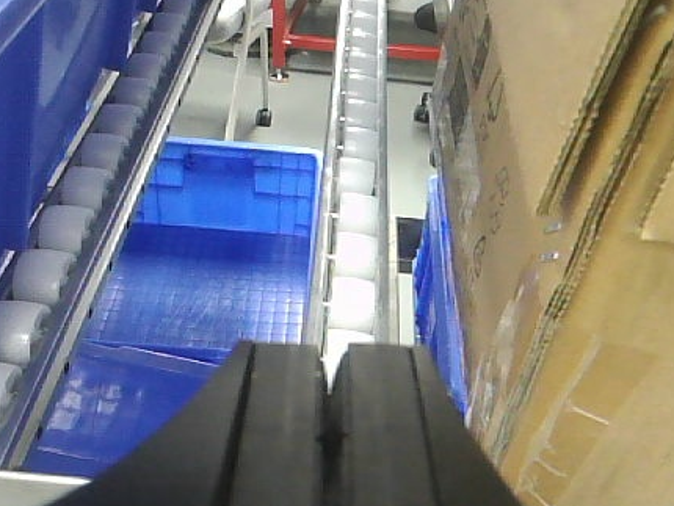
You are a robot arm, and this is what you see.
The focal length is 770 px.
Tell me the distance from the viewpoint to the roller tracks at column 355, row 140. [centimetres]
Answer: 51.1
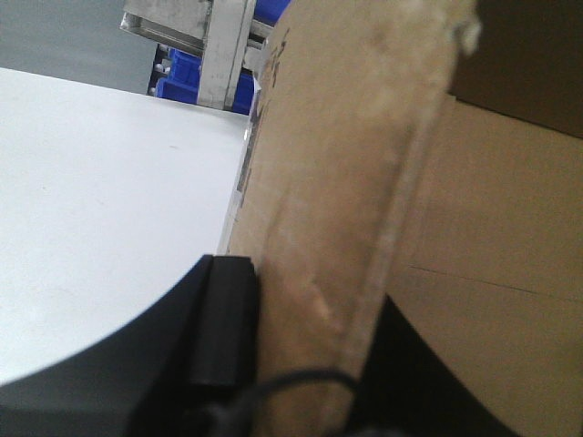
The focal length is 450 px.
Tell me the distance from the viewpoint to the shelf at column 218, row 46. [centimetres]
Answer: 69.5
